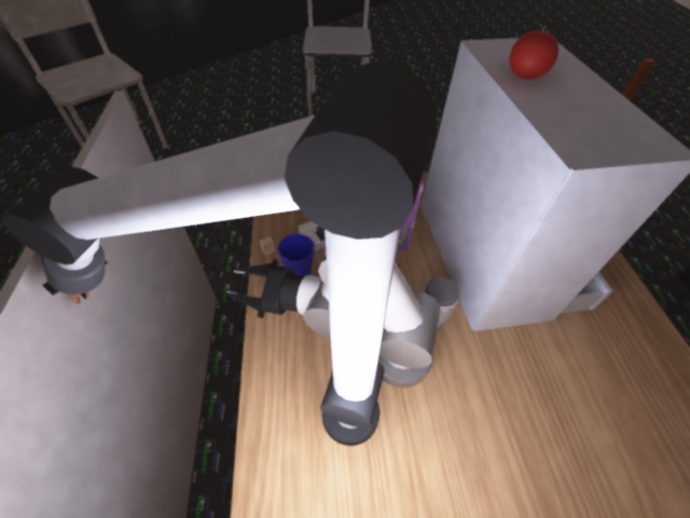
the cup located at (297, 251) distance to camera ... 968 millimeters
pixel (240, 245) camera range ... 1935 millimeters
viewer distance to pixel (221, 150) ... 302 millimeters
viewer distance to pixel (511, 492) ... 680 millimeters
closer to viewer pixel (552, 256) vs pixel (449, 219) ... Pixel (552, 256)
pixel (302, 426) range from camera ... 742 millimeters
